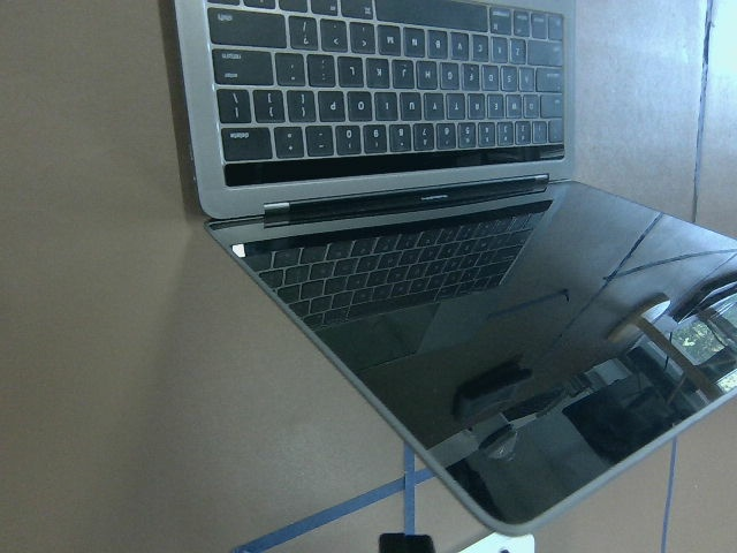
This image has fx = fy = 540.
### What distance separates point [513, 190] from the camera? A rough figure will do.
39 centimetres

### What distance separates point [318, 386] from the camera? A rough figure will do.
33 centimetres

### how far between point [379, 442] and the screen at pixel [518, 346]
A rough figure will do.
19 centimetres

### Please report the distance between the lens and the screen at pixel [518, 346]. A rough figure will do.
20 centimetres

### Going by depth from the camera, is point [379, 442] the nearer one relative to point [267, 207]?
no

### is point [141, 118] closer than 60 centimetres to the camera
yes

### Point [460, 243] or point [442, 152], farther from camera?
point [442, 152]

